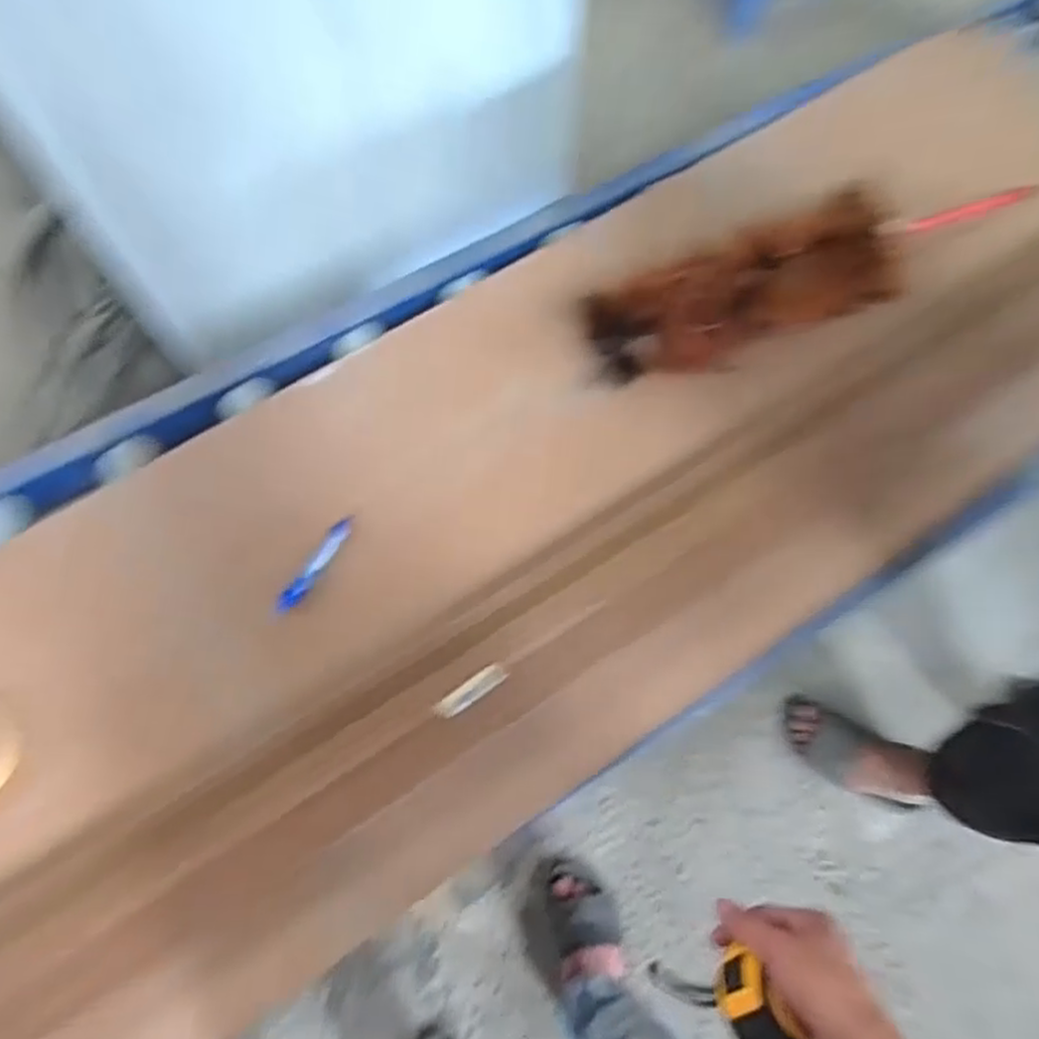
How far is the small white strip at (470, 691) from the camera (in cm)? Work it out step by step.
Edge pixels: (436, 715), (504, 668)
Actual size: about 8.5 cm
Size in the image = sqrt((504 - 436)^2 + (715 - 668)^2) = 83 px
Focal length: about 740 px
Depth = focal length * actual size / size in the image = 740 * 8.5 / 83 = 75.8 cm
